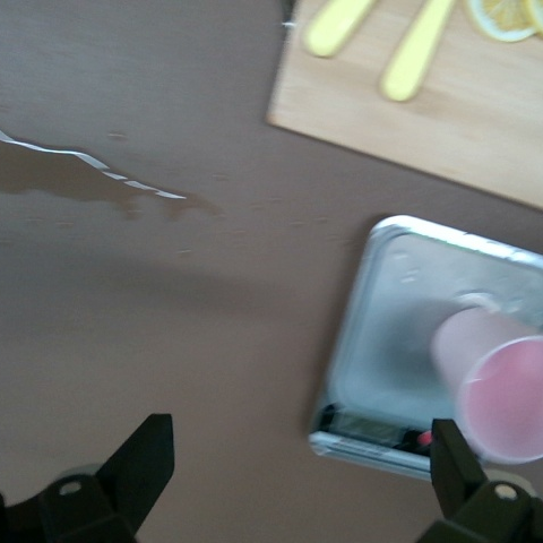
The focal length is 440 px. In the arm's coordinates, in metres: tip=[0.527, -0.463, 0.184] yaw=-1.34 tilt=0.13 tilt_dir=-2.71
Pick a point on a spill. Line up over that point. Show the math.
Spill: pixel (16, 166)
Spot straight below the gripper: (311, 303)
Error right in the image ≈ -0.214 m
Error up in the image ≈ 0.111 m
Image right, in the arm's axes = (cos(yaw), sin(yaw)) = (cos(-1.34), sin(-1.34)) = (0.229, -0.973)
Image up, in the arm's axes = (-sin(yaw), cos(yaw)) = (0.973, 0.229)
Move = error right × image right + error up × image up = -0.214 × (0.229, -0.973) + 0.111 × (0.973, 0.229) = (0.059, 0.234) m
New position = tip + move = (0.527, -0.463) + (0.059, 0.234) = (0.586, -0.229) m
Length of the move = √(0.059² + 0.234²) = 0.241 m
Lined up before moving (within 0.02 m)? 0.241 ≥ 0.02, so no
